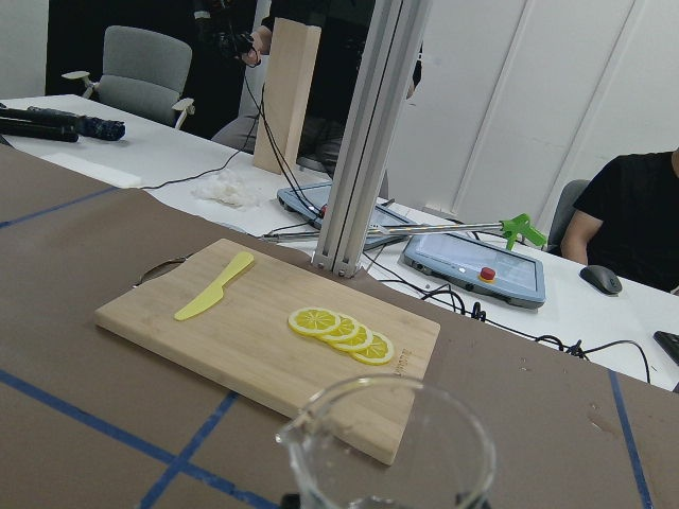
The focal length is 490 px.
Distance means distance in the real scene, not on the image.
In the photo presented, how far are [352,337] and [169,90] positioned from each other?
2.367 m

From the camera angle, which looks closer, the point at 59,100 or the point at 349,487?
the point at 349,487

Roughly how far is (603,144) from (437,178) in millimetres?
776

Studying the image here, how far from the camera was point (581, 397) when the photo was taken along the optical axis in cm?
59.2

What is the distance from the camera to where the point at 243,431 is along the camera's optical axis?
43.1 centimetres

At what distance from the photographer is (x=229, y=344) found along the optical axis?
0.504m

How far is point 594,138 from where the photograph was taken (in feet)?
7.450

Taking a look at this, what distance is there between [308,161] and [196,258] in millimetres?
1074

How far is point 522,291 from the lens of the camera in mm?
991

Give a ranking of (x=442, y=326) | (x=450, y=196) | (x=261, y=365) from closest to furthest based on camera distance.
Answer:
(x=261, y=365)
(x=442, y=326)
(x=450, y=196)

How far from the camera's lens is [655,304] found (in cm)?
116.4

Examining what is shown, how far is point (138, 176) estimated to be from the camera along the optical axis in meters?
1.139

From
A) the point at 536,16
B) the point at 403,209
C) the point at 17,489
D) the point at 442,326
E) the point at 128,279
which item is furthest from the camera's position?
the point at 536,16

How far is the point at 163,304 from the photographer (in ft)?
1.756

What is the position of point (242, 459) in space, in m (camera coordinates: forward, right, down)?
(0.405, -0.081, 0.171)

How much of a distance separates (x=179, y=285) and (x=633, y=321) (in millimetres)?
955

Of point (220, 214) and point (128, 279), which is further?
point (220, 214)

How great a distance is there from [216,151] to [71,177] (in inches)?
25.94

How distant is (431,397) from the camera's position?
515 mm

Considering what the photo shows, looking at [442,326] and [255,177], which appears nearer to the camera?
[442,326]

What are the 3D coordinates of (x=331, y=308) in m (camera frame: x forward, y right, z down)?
(0.606, -0.011, 0.068)

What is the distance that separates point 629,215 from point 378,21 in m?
1.292

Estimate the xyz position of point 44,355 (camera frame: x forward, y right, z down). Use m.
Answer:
(0.456, -0.277, 0.096)
